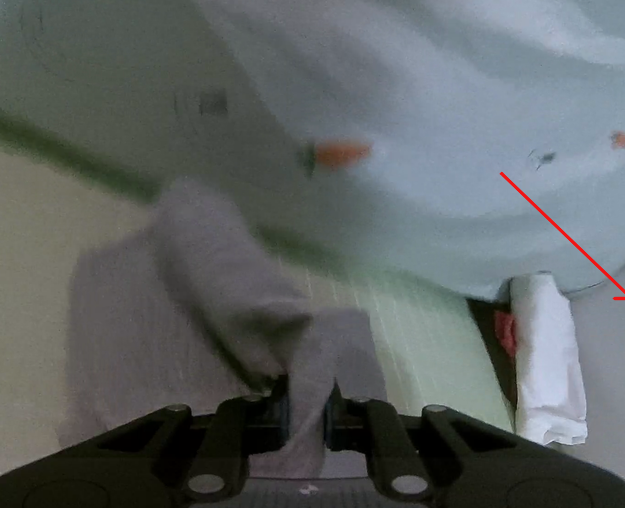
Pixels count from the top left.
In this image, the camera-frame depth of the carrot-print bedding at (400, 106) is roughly 28 centimeters.
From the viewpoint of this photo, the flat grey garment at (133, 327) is 23 centimeters away.
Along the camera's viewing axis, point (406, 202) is 38 centimeters out.
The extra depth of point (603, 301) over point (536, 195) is 23 centimeters.
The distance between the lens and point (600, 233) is 45 centimeters.
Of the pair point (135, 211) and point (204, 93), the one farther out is point (135, 211).
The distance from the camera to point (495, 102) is 27 centimeters.
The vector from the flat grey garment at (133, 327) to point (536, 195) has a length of 47 centimeters.
